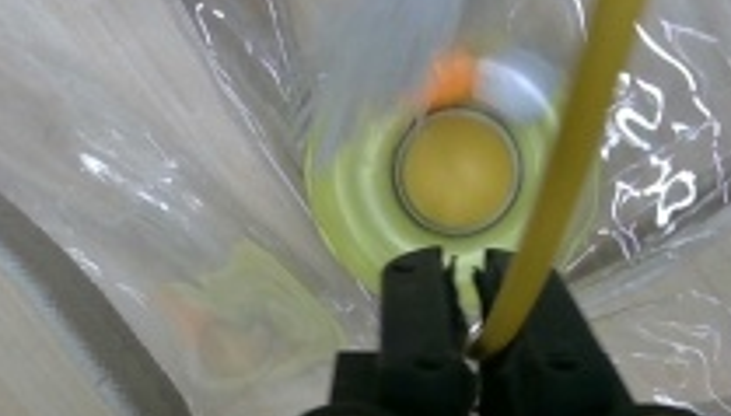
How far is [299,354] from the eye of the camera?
287mm

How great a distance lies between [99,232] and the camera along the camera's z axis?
278mm

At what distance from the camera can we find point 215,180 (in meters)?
0.27

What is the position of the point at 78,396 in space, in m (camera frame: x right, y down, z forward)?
(-0.110, 0.073, 0.294)

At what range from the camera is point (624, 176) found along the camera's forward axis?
0.27m

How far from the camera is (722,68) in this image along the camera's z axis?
0.860 ft

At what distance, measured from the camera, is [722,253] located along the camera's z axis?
0.915 ft

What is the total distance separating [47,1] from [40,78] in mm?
26

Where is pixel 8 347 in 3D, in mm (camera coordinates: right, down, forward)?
(-135, 53, 290)

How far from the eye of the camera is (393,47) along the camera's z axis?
260 mm

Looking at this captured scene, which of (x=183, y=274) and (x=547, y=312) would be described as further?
(x=183, y=274)

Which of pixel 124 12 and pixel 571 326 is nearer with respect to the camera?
pixel 571 326

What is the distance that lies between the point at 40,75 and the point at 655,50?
8.29 inches

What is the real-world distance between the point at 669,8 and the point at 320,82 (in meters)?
0.12

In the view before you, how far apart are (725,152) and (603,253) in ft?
0.18

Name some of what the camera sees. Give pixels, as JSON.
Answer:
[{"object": "thin yellow rod", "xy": [585, 92]}]

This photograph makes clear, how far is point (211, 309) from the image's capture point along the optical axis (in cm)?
28.4

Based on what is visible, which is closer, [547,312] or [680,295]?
[547,312]
